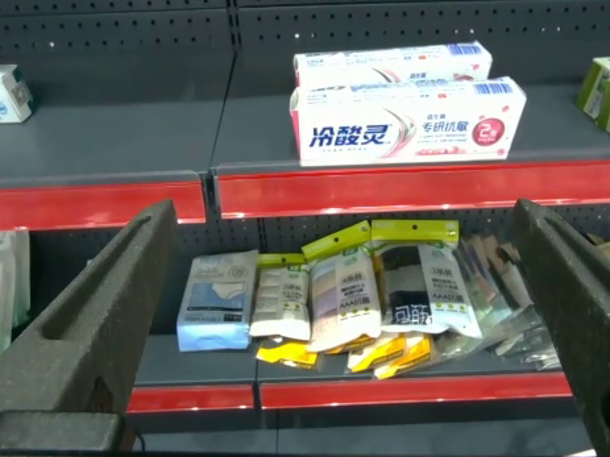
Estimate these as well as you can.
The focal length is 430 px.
Question: How far into the scene is the surface at [186, 16], counting from the camera? Tell me briefly.
Answer: Roughly 57.6 centimeters.

Question: How far into the scene is the surface at [135, 80], counting from the camera? Tell me briefly.
Answer: Roughly 53.7 centimeters.

Question: How far into the scene is the surface at [46, 188], counting from the camera? Tell me briefly.
Answer: Roughly 37.5 centimeters.

Question: How far into the scene is the surface at [602, 208], counting from the camera? Tell me briefly.
Answer: Roughly 81.5 centimeters.

Question: How far into the scene is the surface at [461, 253], counting from the camera? Tell me briefly.
Answer: Roughly 80.4 centimeters.

Question: How far into the scene is the surface at [193, 354], counting from the camera? Tell me briefly.
Answer: Roughly 72.6 centimeters.

